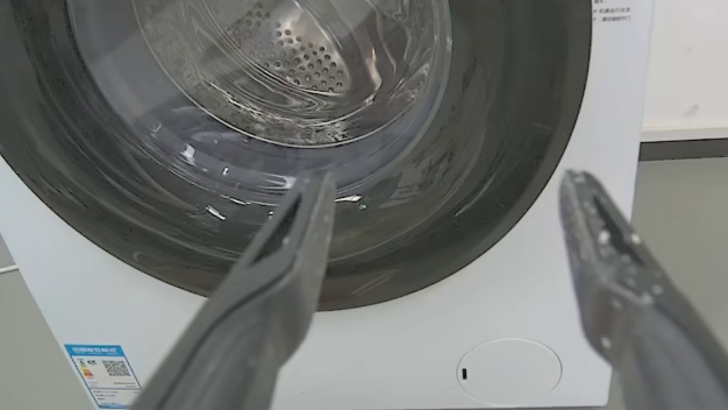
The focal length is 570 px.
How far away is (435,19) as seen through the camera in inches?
16.54

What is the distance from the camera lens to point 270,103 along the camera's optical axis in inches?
20.61

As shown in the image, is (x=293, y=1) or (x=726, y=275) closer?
(x=293, y=1)

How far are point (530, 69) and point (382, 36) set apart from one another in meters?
0.13

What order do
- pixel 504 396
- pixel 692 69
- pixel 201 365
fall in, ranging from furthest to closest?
pixel 692 69
pixel 504 396
pixel 201 365

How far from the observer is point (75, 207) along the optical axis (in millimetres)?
532

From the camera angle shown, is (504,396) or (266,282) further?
(504,396)

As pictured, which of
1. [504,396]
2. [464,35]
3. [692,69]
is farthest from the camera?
[692,69]

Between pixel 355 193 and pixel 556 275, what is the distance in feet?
0.70

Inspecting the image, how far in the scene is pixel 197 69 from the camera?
513 millimetres

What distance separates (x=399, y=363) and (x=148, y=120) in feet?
1.18

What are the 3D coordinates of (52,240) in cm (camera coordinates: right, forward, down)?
(-30.2, 60.0, 3.3)

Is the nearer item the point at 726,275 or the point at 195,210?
the point at 195,210

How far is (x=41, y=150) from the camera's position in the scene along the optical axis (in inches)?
19.94

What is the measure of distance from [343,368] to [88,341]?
0.28 metres

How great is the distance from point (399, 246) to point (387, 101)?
4.89 inches

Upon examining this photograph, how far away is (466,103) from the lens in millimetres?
431

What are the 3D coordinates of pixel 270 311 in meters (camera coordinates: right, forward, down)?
(-0.014, 0.088, 0.015)

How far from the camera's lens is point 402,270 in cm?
50.5

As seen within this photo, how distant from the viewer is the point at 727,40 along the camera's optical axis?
3.014ft

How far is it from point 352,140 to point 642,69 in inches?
9.86

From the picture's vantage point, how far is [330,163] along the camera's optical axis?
519 millimetres

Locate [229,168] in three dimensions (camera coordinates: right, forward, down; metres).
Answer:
(-0.121, 0.534, -0.034)
